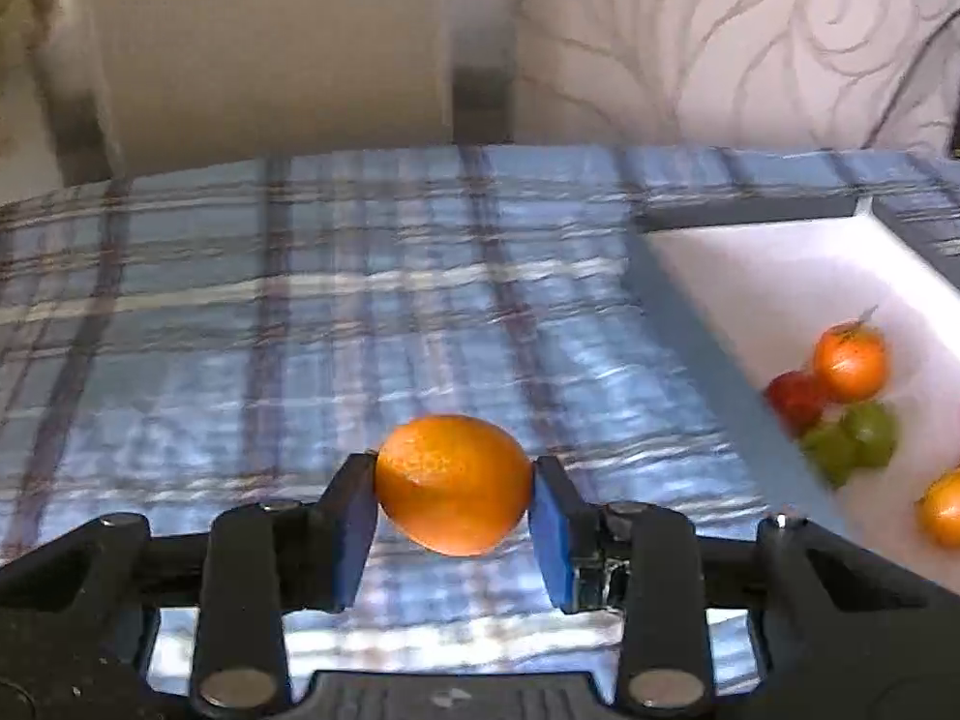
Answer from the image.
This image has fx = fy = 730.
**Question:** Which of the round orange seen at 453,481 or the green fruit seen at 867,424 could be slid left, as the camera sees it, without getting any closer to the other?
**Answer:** the round orange

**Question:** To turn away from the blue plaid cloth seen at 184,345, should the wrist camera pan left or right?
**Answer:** right

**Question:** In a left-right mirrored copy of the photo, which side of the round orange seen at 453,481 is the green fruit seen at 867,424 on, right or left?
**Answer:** left

